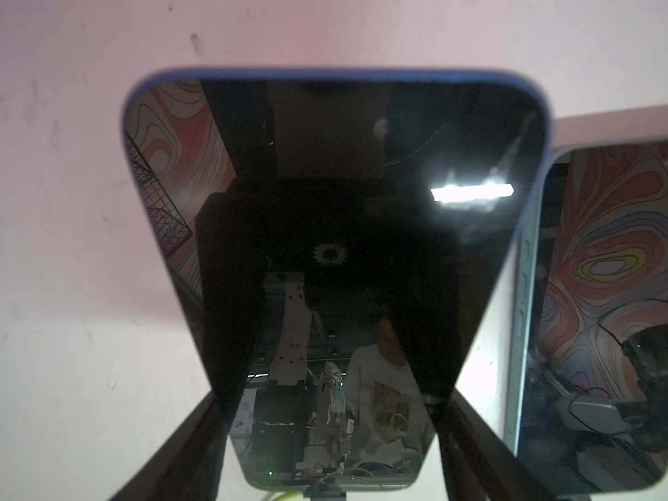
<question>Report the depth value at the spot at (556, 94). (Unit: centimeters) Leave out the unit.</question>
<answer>9.7</answer>
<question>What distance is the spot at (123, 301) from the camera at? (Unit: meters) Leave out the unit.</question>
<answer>0.107</answer>
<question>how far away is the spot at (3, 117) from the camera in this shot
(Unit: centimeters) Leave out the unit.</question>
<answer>8.9</answer>
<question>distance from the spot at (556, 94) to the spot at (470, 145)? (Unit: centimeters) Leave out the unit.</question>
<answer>7.3</answer>
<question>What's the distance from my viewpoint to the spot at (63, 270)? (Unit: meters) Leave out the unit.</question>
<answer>0.102</answer>
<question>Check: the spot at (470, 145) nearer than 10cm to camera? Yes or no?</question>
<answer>Yes.</answer>
